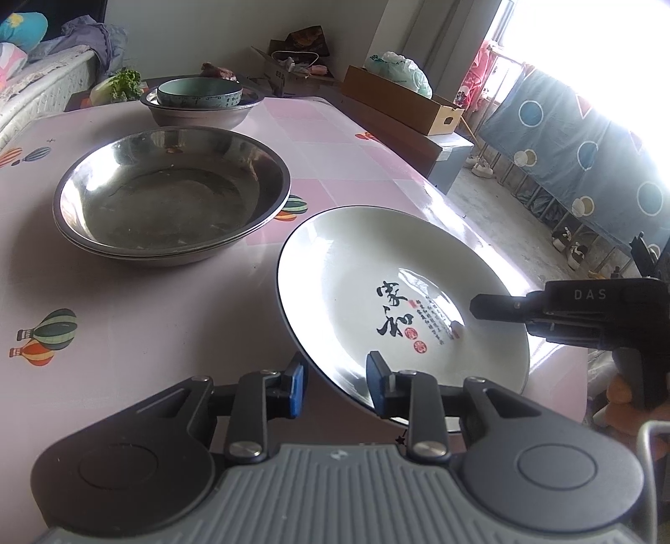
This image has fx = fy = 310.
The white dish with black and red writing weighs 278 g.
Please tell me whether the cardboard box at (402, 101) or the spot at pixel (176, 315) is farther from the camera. The cardboard box at (402, 101), I'd say.
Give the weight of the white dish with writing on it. 278 g
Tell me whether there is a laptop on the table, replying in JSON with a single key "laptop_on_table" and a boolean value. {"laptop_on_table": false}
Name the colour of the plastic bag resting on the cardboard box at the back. The plastic bag is a pale, whitish green.
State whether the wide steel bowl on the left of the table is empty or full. The wide steel bowl is empty.
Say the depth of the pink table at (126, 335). It's about 0.148 metres away.
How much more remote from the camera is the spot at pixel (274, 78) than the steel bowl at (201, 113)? 1.182 metres farther.
